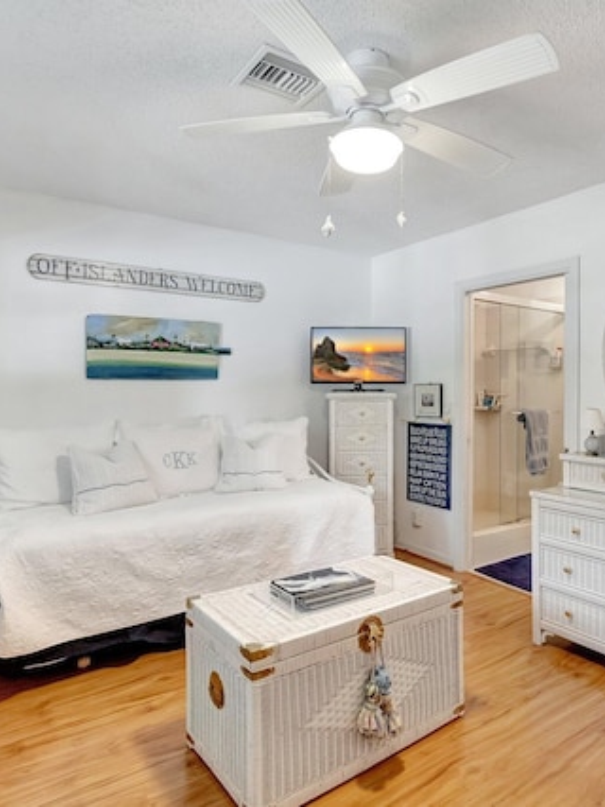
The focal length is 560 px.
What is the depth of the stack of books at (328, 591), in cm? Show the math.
Endpoints: (275, 598), (370, 577)
Physical size ≈ 34.1 cm
Size in pixels = √((370 - 275)² + (598 - 577)²) = 97 px
Depth = focal length × physical size / size in pixels = 560 × 34.1 / 97 = 196.9 cm
